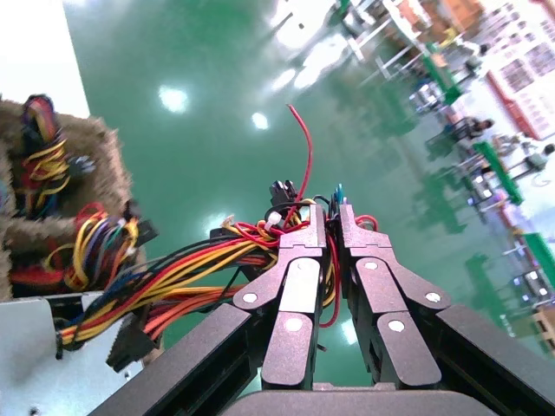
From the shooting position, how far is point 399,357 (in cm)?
7.7

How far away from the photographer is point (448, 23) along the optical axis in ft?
17.282

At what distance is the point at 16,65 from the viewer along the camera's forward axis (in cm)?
63.4

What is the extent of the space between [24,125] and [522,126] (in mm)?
6249

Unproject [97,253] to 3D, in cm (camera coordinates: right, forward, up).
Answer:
(-12.9, 28.2, -3.3)

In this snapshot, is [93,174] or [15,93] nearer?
[93,174]

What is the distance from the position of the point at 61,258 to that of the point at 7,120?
11.9cm

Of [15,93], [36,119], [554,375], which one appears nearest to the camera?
[554,375]

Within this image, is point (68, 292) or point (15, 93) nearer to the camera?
point (68, 292)

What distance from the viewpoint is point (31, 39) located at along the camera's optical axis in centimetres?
68.1

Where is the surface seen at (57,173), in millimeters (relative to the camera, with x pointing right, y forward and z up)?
(-189, 342, 30)

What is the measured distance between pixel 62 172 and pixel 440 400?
0.366 m

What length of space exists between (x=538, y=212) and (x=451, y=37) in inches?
111.66

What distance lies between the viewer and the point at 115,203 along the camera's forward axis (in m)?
0.348

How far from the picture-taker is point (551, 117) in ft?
16.325

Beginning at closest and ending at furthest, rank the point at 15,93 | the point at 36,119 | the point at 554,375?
the point at 554,375, the point at 36,119, the point at 15,93

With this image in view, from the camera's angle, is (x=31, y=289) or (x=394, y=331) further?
(x=31, y=289)

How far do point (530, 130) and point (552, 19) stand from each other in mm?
1519

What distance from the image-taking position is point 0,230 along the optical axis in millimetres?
287

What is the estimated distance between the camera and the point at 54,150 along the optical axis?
13.03 inches

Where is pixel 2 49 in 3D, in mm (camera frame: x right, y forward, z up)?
(-433, 633, 250)

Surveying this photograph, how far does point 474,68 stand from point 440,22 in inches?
33.12

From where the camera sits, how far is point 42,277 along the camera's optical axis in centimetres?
31.4
